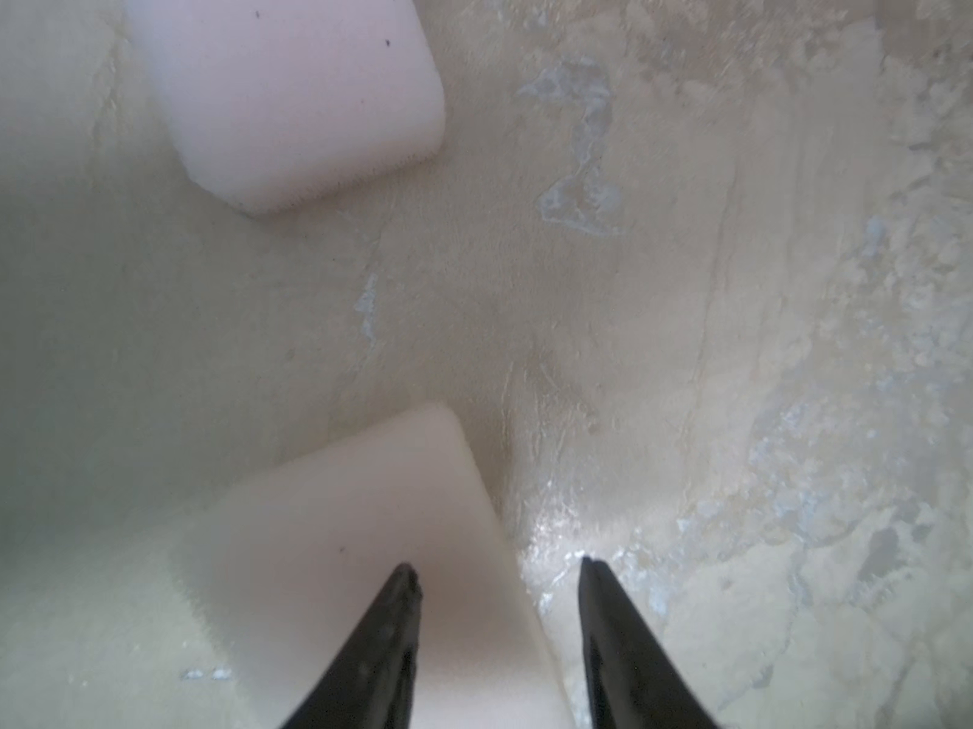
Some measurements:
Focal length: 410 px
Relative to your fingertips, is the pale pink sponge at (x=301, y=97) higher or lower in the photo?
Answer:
In the photo, the pale pink sponge at (x=301, y=97) appears higher than the fingertips.
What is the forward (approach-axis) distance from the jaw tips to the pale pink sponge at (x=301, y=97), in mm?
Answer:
52 mm ahead.
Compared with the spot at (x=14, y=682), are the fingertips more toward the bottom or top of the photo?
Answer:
The fingertips are closer to the top edge than the spot at (x=14, y=682).
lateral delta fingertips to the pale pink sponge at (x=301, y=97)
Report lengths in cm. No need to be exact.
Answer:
Should be 5 cm to the left.
